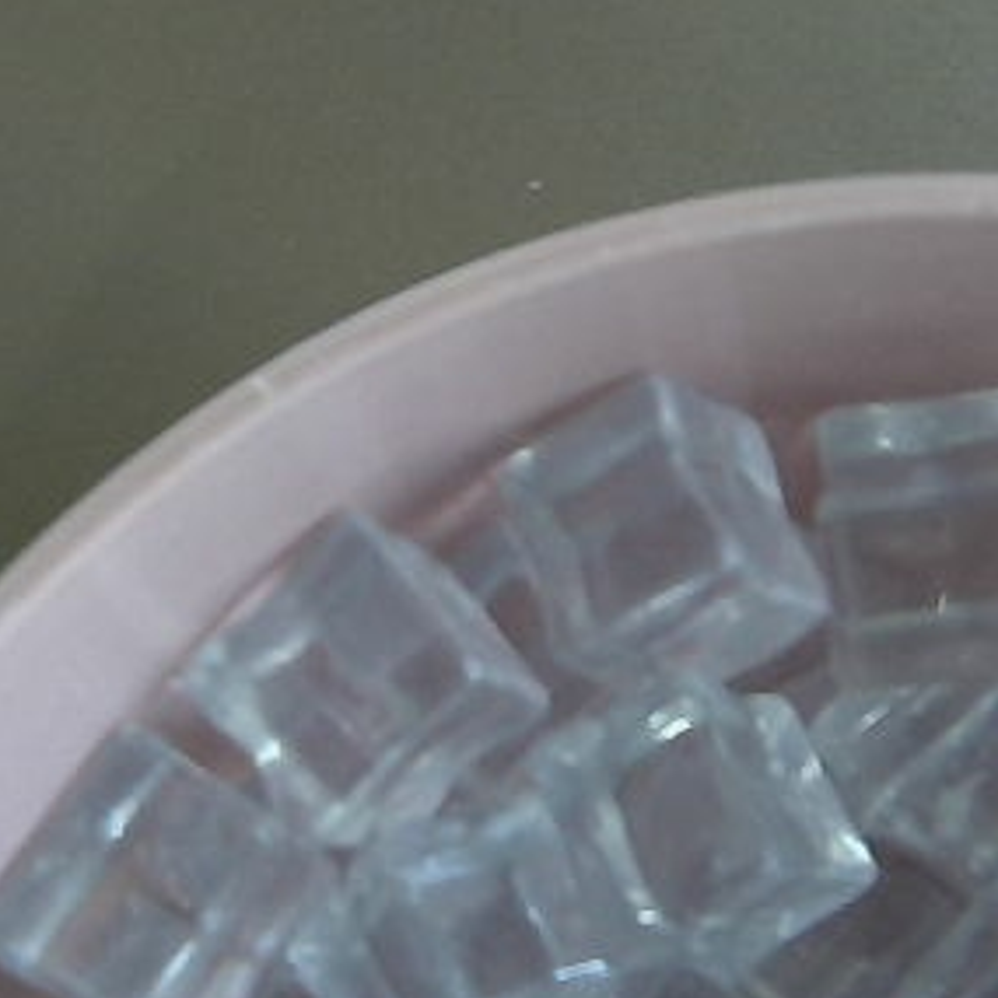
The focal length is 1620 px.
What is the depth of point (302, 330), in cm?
22.4
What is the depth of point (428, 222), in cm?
22.8
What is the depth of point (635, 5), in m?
0.23
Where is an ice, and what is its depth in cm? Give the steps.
Location: (148, 901)
Endpoints: (41, 829), (262, 971)
Span in the image = sqrt((262 - 41)**2 + (971 - 829)**2) = 263 px
Actual span ~ 2.8 cm
Distance = focal length * actual span / span in the image = 1620 * 2.8 / 263 = 17.2 cm
